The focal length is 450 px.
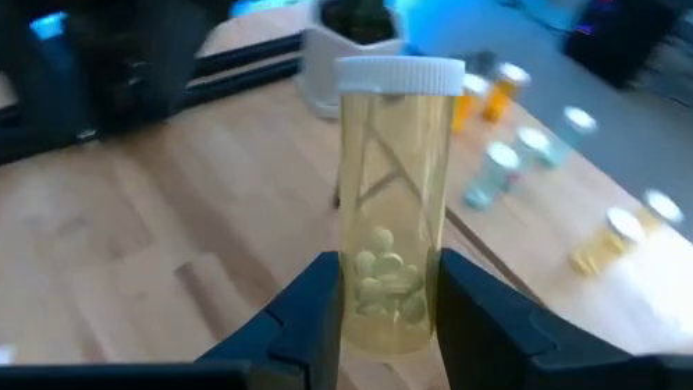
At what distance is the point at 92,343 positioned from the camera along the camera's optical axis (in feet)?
1.353

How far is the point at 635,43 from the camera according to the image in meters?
2.509

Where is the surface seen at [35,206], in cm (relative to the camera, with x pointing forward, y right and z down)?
(48.7, -33.9, 1.3)

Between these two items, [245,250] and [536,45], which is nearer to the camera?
[245,250]

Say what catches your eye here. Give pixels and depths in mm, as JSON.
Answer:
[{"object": "yellow medicine bottle", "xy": [394, 205], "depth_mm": 95}]

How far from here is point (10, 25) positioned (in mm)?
192

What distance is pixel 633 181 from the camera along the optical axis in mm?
2096

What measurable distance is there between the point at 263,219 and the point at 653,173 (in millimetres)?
2279

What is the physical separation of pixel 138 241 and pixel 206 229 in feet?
0.237

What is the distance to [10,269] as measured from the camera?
0.439m

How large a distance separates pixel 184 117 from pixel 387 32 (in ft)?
0.987

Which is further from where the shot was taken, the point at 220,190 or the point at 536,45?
the point at 536,45

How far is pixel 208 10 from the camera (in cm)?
20.4

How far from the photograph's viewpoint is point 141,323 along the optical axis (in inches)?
17.01

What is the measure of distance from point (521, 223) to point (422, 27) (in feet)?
8.202

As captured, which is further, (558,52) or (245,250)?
(558,52)

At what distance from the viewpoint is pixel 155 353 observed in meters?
0.418

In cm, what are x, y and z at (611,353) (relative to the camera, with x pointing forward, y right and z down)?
(6.1, 3.6, 2.1)
